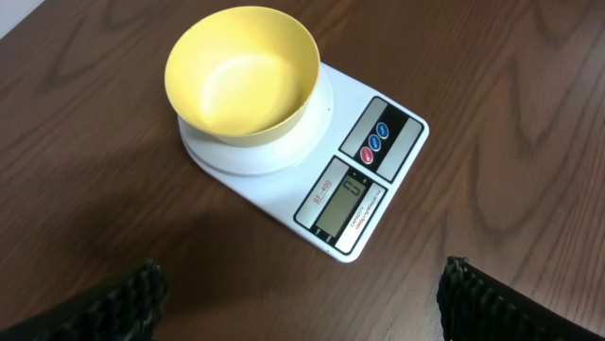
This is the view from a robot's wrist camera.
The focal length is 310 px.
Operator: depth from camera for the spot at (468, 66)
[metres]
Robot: 0.324 m
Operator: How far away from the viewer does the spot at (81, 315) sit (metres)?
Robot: 0.065 m
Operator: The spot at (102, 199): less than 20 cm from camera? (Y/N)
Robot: N
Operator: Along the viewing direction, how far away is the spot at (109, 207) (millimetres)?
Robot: 283 mm
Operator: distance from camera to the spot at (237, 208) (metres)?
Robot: 0.278 m
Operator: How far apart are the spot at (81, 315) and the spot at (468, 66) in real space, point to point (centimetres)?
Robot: 36.9 cm
